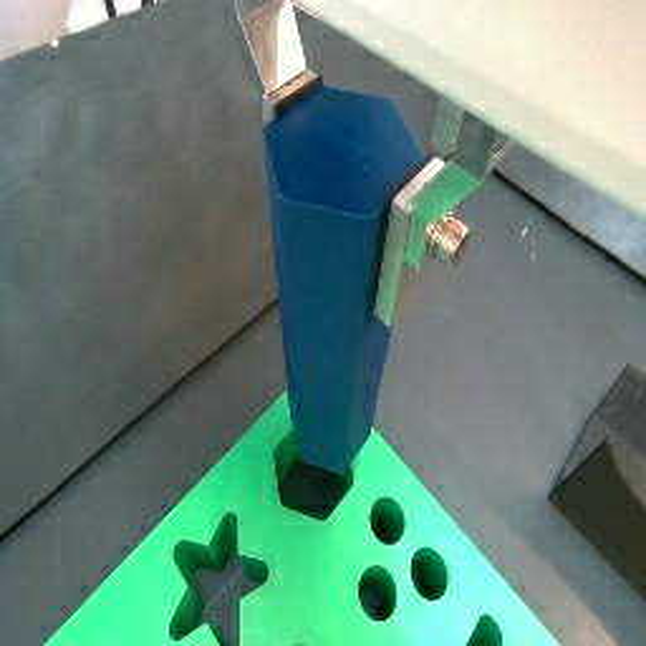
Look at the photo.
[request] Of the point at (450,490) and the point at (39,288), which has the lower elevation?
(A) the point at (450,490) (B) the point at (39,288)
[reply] A
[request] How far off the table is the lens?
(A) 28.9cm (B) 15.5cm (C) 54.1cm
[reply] A
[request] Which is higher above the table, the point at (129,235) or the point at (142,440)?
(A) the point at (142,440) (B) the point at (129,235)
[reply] B
